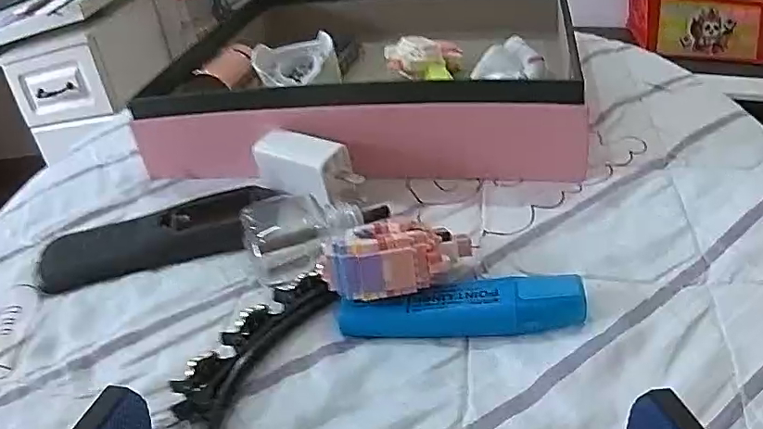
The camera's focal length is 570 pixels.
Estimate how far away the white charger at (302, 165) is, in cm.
31.6
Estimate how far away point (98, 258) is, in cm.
28.6
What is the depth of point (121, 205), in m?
0.343
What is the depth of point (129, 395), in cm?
10.0
